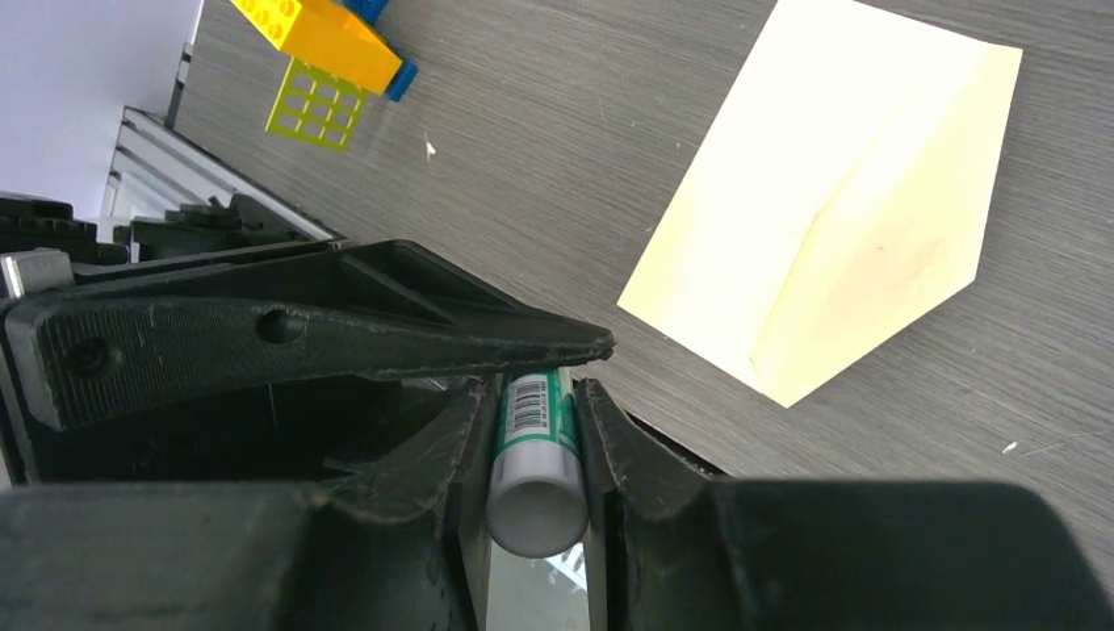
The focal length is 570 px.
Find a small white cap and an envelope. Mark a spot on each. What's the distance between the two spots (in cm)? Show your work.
Small white cap: pixel (535, 496), depth ≈ 10.4 cm
Envelope: pixel (813, 246), depth ≈ 33.4 cm
Difference across the image ≈ 17.6 cm
Depth difference = 33.4 - 10.4 = 23.0 cm
Straight-line distance = sqrt(difference across the image^2 + depth difference^2) = sqrt(17.6^2 + 23.0^2) = 29.0 cm
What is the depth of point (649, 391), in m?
0.383
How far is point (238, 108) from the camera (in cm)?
54.4
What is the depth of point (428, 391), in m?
0.178
